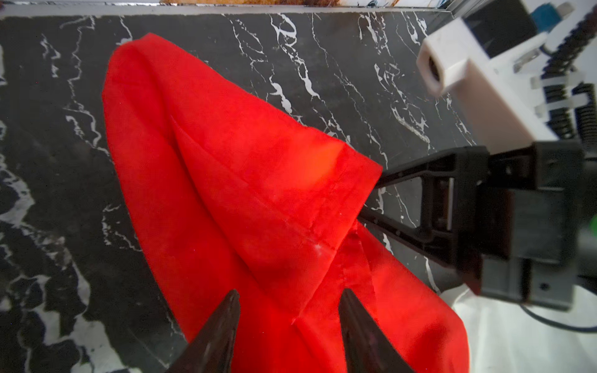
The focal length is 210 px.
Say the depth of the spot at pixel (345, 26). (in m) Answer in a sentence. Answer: From where the picture was taken, the spot at pixel (345, 26) is about 0.242m away.
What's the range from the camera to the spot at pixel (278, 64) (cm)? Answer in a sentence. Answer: The spot at pixel (278, 64) has a depth from the camera of 18.9cm.
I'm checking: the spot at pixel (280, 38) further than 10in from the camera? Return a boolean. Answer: False
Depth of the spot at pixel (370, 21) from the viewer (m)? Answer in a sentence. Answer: From where the picture was taken, the spot at pixel (370, 21) is about 0.266m away.
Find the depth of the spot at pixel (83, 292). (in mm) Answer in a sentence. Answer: The range from the camera to the spot at pixel (83, 292) is 103mm.
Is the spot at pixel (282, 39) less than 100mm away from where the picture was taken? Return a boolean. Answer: False
